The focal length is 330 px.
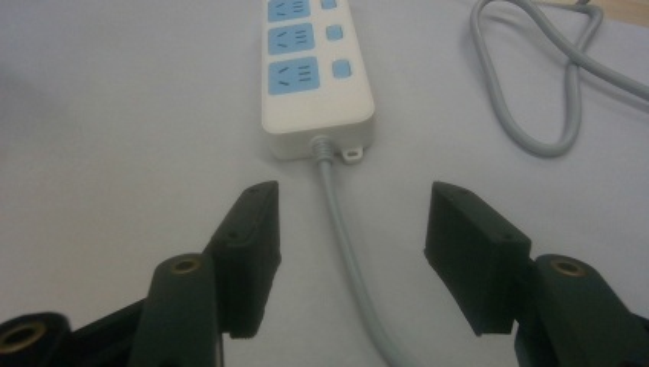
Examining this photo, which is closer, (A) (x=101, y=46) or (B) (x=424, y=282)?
(B) (x=424, y=282)

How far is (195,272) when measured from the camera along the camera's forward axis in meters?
0.07

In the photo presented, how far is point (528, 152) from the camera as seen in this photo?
20.7 cm

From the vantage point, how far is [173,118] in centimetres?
25.8

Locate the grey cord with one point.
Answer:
(345, 253)

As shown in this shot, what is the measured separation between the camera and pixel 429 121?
0.23 m

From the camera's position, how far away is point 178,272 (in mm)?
66

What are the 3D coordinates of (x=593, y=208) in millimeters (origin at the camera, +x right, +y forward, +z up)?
(150, 184, -14)

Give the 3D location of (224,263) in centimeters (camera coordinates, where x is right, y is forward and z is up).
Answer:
(-2.1, 7.1, -1.7)

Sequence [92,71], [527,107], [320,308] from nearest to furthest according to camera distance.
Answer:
[320,308] → [527,107] → [92,71]

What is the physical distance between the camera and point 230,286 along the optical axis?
7.2cm

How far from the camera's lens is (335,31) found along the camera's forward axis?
0.811 ft

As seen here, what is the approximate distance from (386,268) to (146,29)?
1.086ft

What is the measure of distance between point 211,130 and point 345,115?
106 millimetres

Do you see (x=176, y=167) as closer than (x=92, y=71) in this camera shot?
Yes

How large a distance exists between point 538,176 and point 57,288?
0.951 ft

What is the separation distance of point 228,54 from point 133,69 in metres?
0.09

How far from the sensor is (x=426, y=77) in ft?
0.83
